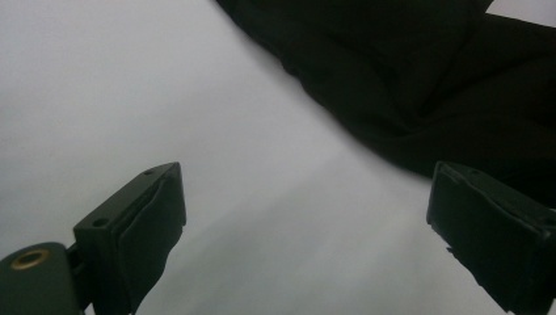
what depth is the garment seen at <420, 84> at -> I'd say 17.3 centimetres.
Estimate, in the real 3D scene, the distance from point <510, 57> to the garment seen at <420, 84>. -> ~8.8 centimetres
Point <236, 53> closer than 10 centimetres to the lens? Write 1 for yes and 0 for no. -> 0
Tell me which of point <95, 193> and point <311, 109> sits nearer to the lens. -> Looks like point <95, 193>.
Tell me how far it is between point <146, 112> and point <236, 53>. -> It comes to 7.1 centimetres.
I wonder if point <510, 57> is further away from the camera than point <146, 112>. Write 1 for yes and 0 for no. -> 1
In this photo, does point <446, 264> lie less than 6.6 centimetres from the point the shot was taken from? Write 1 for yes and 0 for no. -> 0
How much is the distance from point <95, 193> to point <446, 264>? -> Around 16.7 centimetres.
